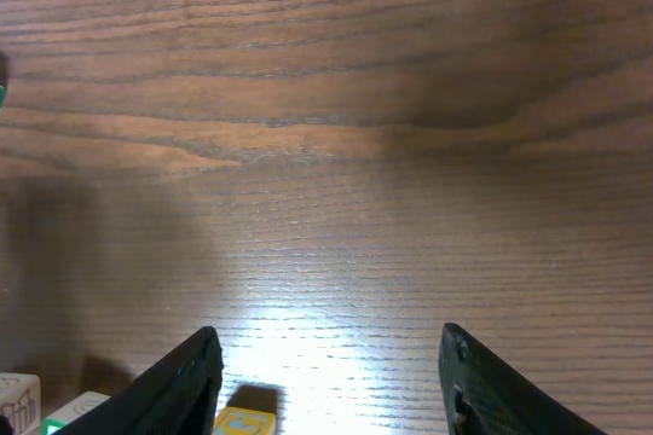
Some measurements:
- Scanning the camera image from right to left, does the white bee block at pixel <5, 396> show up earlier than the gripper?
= no
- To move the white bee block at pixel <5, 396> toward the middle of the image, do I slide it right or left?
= right
